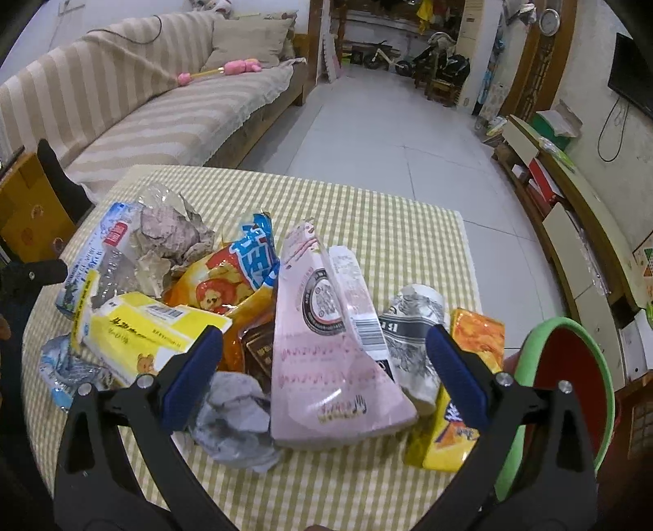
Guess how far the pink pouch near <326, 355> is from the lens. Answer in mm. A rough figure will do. Approximately 131 millimeters.
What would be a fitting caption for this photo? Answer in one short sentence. Empty wrappers and crumpled paper lie on a checked table in a living room.
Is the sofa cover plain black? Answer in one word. No
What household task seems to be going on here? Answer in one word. Cleaning
